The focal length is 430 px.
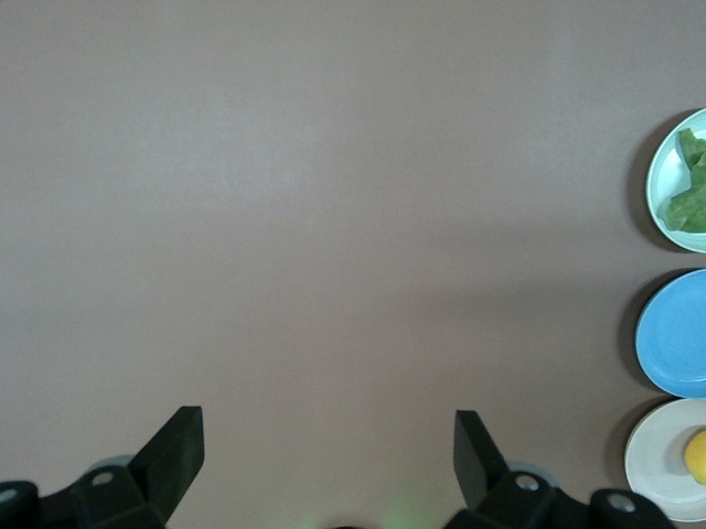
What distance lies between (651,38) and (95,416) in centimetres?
96.5

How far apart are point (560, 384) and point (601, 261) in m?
0.191

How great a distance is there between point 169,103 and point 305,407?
48.0 centimetres

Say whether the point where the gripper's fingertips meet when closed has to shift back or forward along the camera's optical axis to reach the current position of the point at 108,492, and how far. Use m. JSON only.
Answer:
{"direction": "back", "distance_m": 0.065}

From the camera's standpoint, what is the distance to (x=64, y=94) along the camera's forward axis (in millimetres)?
584

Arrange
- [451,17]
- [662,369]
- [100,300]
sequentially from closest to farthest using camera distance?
1. [451,17]
2. [662,369]
3. [100,300]

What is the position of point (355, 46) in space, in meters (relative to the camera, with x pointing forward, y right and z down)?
(0.563, -0.001, -0.295)

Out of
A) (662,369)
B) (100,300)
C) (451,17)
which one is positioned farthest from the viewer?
(100,300)

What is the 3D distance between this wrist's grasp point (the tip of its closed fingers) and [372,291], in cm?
46.0

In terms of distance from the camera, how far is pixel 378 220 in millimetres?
603

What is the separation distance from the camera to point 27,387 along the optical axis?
66.4 cm

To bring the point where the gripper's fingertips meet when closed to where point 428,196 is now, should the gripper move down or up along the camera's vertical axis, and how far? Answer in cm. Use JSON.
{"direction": "up", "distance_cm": 16.3}

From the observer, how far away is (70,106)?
586 mm

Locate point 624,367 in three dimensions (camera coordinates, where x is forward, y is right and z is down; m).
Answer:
(0.631, 0.399, 0.146)

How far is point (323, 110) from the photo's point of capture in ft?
1.898

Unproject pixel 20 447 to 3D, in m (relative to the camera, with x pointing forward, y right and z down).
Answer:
(0.682, -0.540, 0.287)

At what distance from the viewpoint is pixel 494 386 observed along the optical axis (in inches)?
25.21

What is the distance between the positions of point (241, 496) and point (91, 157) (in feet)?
1.856

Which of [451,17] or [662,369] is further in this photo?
[662,369]

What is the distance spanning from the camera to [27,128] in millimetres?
593

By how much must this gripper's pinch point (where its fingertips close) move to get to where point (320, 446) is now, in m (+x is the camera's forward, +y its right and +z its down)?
(0.502, -0.046, 0.215)

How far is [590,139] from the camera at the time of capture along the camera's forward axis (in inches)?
22.69

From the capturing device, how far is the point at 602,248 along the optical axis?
602 millimetres

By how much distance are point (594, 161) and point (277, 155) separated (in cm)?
43.5

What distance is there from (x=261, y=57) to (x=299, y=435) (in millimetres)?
552

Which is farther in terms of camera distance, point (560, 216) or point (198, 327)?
point (198, 327)

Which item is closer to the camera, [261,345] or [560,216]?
[560,216]
